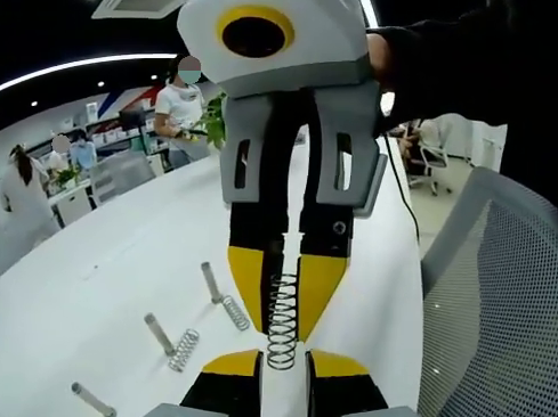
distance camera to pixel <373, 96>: 9.9 cm
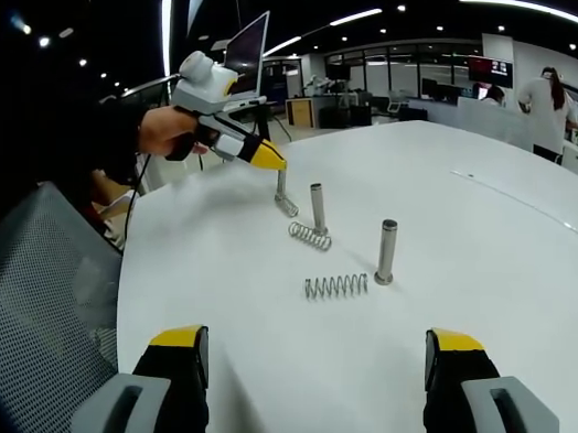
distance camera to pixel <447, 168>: 39.0 cm
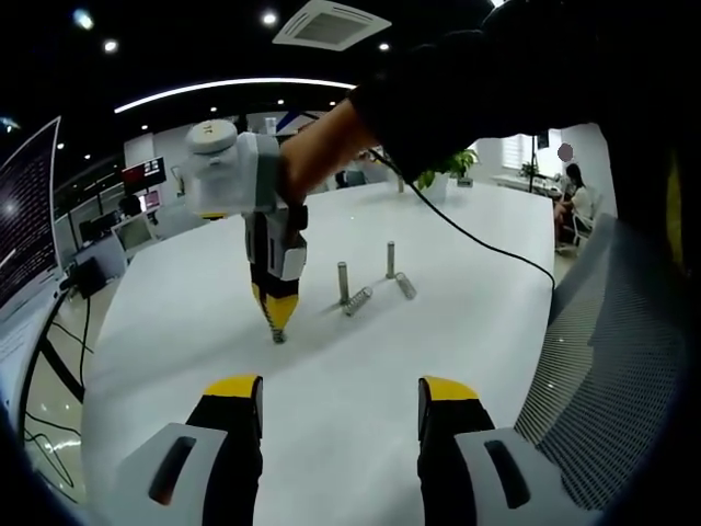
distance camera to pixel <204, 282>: 40.8 cm
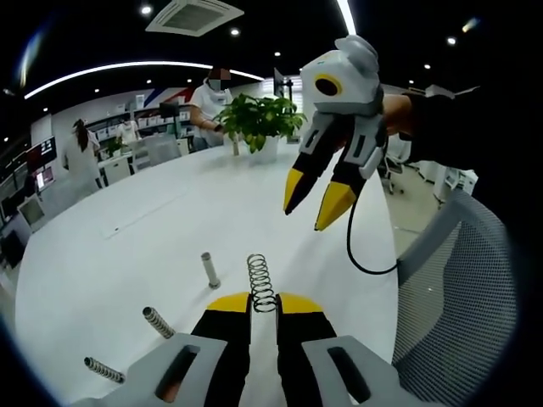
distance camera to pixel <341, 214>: 15.3 cm
